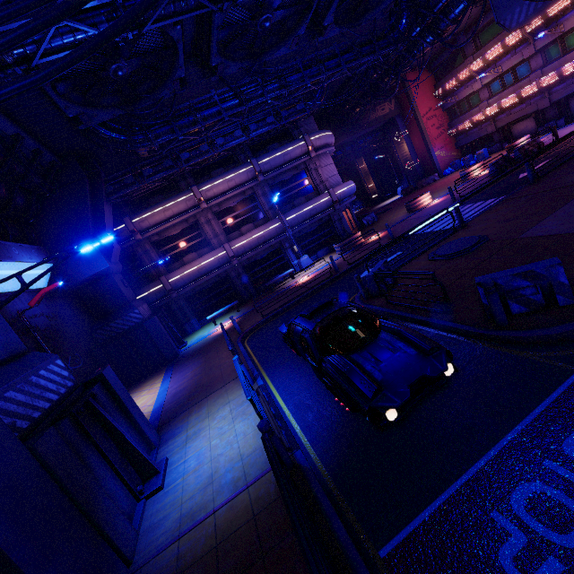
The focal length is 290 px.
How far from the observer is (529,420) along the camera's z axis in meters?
4.27

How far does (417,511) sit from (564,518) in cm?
156

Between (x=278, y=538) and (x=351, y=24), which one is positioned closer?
(x=278, y=538)

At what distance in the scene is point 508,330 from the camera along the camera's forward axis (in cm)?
590

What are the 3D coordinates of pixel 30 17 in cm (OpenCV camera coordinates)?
(-479, -504, 537)

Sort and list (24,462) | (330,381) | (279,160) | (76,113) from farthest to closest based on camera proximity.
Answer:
(279,160)
(76,113)
(330,381)
(24,462)

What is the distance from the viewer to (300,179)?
79.4 ft

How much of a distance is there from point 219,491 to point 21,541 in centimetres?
300

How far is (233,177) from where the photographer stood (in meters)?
21.4

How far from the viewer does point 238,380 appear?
10023mm

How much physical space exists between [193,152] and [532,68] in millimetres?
31776

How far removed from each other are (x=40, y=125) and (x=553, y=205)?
21227 millimetres

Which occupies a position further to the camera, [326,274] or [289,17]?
[326,274]

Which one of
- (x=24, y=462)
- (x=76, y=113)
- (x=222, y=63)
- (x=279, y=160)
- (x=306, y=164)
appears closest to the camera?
(x=24, y=462)

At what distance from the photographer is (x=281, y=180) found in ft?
77.8

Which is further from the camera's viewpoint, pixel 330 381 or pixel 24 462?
pixel 330 381

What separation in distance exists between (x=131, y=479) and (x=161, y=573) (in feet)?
7.99

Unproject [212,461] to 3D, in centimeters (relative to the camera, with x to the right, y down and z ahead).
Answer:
(-174, 405, 666)

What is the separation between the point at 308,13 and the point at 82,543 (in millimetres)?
18443

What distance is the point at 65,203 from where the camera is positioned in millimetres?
15633

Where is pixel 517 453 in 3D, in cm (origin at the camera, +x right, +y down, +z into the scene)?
(316, 229, 395)

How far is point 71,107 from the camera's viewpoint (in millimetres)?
10805

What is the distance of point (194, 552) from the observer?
473 cm
